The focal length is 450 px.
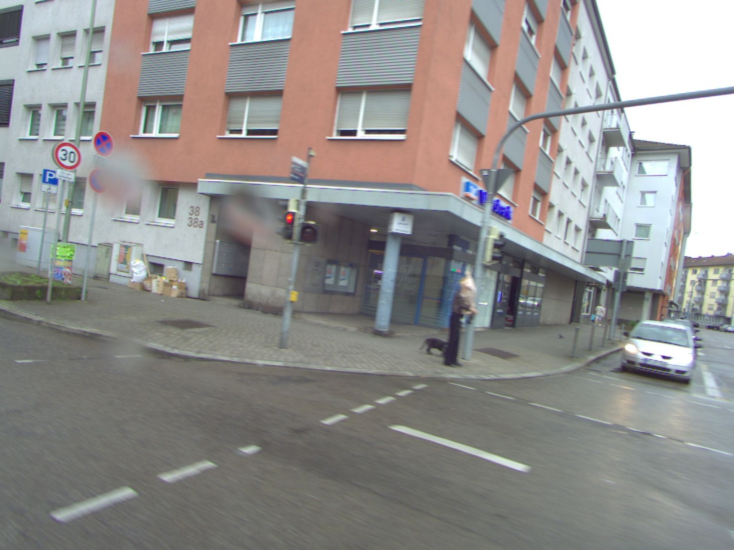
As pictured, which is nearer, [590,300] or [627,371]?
[627,371]

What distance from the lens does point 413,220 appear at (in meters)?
11.8

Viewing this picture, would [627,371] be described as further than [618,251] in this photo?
No

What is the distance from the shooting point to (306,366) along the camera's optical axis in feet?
27.7

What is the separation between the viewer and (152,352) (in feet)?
26.0

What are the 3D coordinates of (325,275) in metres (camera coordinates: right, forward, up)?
(-1.30, 14.13, -0.01)

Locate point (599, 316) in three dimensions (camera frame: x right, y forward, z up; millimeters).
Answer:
(17593, 34917, -3063)

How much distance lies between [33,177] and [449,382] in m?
18.9

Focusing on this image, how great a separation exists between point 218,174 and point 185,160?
4.90ft

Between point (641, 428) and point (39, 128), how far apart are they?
22.1 m

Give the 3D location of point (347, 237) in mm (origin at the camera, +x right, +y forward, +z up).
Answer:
(-653, 14802, 1171)

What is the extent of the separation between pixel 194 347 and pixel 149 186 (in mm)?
9045

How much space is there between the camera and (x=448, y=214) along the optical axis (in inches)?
416

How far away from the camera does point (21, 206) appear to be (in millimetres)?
18862

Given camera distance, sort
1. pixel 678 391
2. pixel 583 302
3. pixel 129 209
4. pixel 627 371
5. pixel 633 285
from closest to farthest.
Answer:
pixel 678 391, pixel 627 371, pixel 129 209, pixel 583 302, pixel 633 285

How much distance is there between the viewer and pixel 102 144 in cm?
1089

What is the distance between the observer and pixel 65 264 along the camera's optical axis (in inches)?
500

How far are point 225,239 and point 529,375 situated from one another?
9.85 metres

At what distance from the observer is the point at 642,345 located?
13.2m

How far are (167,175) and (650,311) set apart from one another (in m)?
46.7

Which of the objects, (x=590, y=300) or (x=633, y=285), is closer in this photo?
(x=590, y=300)

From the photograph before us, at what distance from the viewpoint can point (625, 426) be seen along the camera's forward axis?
23.9 feet

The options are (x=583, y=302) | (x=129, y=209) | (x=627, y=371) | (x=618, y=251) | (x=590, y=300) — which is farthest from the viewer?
(x=590, y=300)
